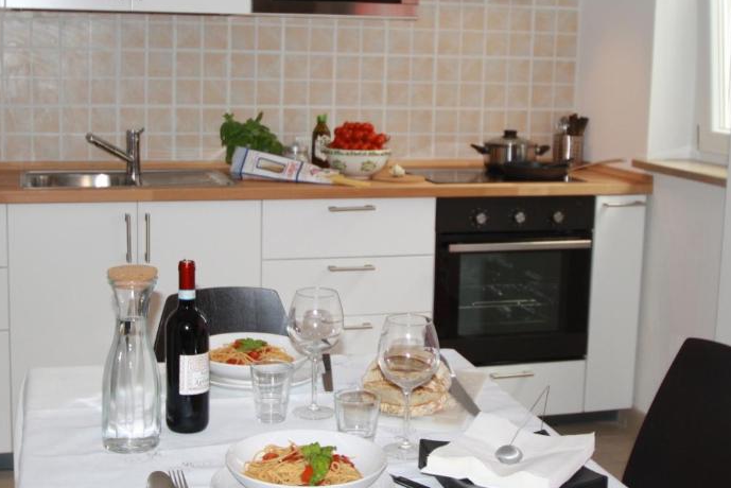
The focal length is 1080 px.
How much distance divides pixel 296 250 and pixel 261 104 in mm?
745

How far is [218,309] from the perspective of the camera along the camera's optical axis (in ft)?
8.50

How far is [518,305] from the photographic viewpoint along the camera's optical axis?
3856 mm

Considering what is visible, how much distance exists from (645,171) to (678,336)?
1.97ft

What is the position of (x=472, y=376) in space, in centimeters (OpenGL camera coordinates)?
(21, -26, -216)

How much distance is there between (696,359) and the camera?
6.81 ft

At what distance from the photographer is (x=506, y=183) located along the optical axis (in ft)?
12.3

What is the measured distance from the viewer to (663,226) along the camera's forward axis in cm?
382

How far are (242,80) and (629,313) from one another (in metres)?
1.67

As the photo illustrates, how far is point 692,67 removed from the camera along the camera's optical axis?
3.93 metres

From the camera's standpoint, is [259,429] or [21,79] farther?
[21,79]

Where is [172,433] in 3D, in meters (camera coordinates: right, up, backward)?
(-0.33, -0.32, -1.83)

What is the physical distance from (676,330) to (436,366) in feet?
7.30

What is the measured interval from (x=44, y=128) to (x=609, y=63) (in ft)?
7.02

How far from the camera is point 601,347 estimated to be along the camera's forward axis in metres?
3.94

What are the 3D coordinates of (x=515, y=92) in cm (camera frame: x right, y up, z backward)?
(60, 61, -435)

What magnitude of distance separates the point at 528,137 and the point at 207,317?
219 cm

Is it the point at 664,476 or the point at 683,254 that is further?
the point at 683,254

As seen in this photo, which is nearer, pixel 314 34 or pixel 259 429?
pixel 259 429

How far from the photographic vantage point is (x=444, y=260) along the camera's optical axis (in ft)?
12.2

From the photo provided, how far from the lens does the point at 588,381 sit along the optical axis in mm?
3953
